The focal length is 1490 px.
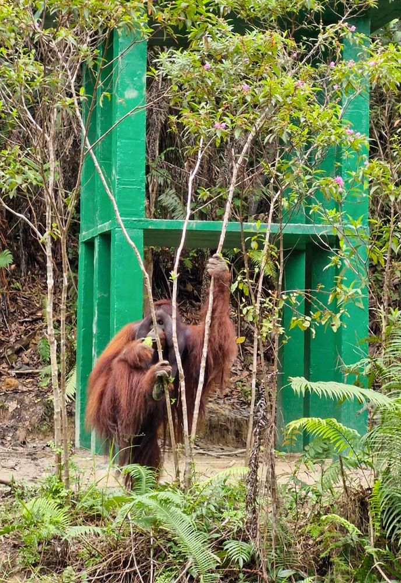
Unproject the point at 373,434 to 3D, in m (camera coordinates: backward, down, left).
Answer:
(-7.95, 0.76, -0.93)

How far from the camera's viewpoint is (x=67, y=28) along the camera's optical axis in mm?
8906

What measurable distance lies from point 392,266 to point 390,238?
1114 mm

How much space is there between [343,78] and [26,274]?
1190cm

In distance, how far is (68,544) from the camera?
7.88 m

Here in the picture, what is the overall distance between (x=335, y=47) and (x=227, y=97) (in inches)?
110

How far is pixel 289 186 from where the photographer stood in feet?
34.9

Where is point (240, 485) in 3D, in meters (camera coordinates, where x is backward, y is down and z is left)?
(-8.62, 1.12, -0.23)

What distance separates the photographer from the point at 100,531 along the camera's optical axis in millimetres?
7672

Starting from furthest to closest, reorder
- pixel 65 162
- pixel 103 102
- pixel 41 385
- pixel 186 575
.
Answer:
pixel 65 162 > pixel 41 385 > pixel 103 102 > pixel 186 575

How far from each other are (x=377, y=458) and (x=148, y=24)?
18.4 feet

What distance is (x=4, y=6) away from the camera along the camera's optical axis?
8.40m

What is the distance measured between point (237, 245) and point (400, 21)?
5809 mm

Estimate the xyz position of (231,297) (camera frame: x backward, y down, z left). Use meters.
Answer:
(-21.09, 0.09, -0.44)

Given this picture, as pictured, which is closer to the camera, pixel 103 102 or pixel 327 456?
pixel 327 456

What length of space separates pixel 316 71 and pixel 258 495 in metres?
3.14

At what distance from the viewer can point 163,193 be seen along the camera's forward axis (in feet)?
65.5

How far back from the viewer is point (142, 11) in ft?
31.0

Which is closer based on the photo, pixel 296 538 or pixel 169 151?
pixel 296 538

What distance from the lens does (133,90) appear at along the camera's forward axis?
12.0 meters

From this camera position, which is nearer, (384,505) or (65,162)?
(384,505)

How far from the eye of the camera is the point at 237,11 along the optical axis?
34.6ft

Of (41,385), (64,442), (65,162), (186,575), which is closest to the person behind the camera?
(186,575)
